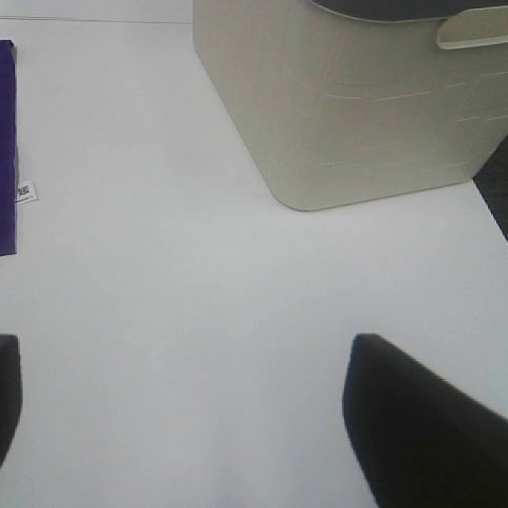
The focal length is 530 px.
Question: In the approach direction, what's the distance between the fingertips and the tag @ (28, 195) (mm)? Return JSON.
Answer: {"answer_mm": 353}

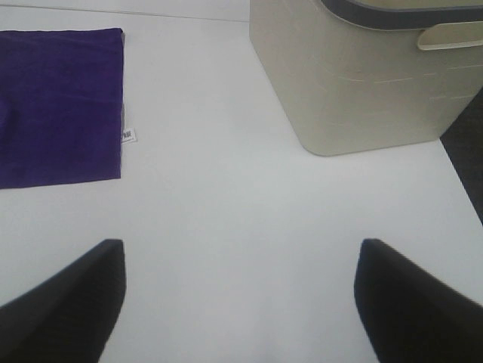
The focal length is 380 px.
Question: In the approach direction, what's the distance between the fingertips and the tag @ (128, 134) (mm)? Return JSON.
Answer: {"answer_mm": 362}

